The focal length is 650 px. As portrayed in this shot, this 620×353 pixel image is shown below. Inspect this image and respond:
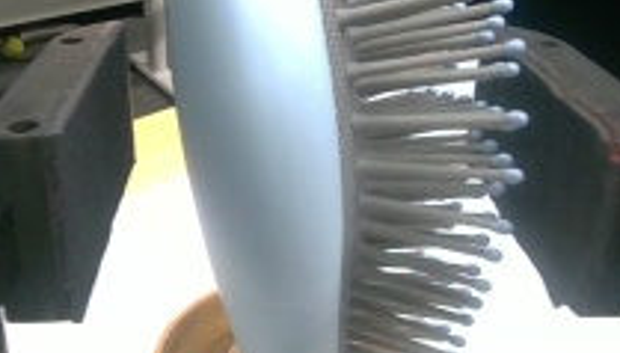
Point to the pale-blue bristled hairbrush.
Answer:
[250,114]

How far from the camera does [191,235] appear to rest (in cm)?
34.7

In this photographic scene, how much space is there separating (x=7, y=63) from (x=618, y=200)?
2.029m

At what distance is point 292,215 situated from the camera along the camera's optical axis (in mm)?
90

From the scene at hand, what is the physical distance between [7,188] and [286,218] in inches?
1.43

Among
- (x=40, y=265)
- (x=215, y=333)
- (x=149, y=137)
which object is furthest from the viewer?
(x=149, y=137)

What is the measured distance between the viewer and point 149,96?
174.6cm

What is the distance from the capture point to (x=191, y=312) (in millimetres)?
205

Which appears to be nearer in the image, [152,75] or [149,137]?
[149,137]

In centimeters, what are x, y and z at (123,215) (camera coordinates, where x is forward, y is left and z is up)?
(35.4, 10.4, -2.1)

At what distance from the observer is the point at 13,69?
1823 mm

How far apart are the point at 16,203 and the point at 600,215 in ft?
0.249

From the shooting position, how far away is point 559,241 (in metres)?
0.100

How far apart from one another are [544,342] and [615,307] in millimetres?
233

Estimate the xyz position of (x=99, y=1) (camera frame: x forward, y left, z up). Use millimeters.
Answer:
(1654, 564, 467)

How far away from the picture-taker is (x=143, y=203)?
0.364 meters

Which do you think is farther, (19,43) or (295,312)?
(19,43)

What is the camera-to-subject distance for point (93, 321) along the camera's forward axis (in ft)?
0.966
